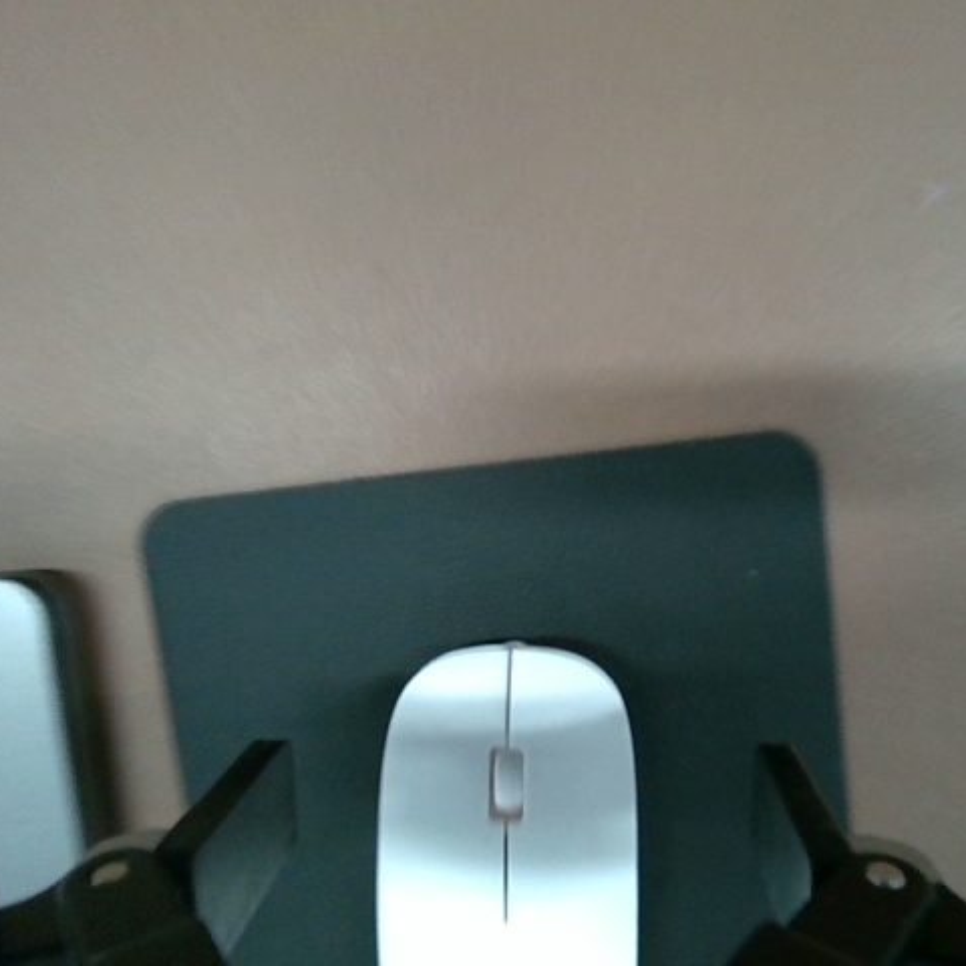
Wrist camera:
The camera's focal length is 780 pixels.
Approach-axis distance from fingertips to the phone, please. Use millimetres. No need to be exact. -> about 15 millimetres
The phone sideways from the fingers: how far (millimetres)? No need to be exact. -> 119 millimetres left
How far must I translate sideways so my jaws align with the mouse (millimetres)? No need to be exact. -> 3 millimetres left
